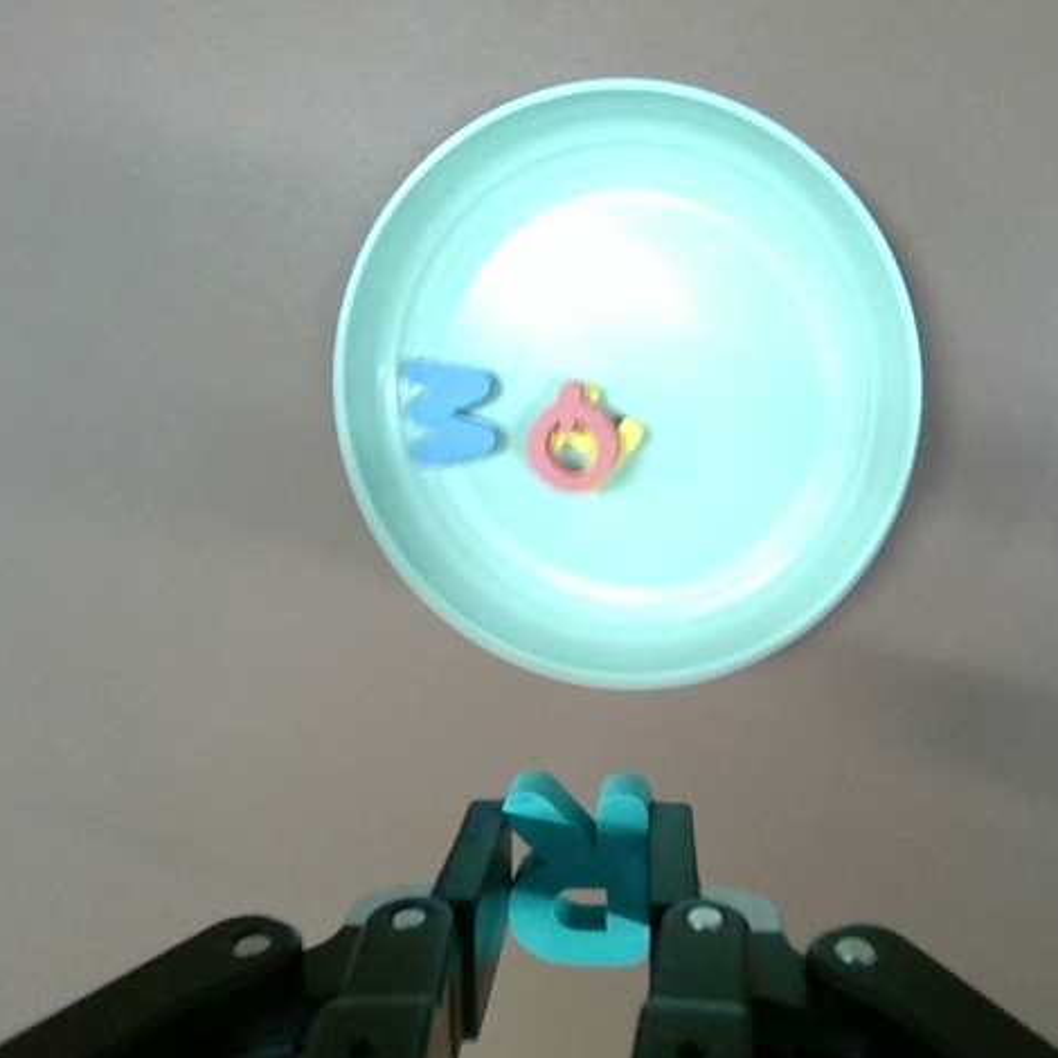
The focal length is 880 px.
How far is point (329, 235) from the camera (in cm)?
32.0
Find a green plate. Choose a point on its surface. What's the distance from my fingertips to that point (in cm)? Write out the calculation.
Where the fingertips would meet: pixel (578, 879), depth ~ 16.4 cm
Green plate: pixel (633, 237), depth ~ 29.6 cm
Forward = object depth - fingertip depth = 29.6 - 16.4 = 13.2 cm
Right of the fingertips ~ 1.1 cm
Down from the fingertips ~ -16.9 cm
Distance = sqrt(forward**2 + right**2 + down**2) = sqrt(13.2**2 + 1.1**2 + (-16.9)**2) = 21.5 cm
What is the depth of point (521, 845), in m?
0.249
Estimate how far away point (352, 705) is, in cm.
36.8
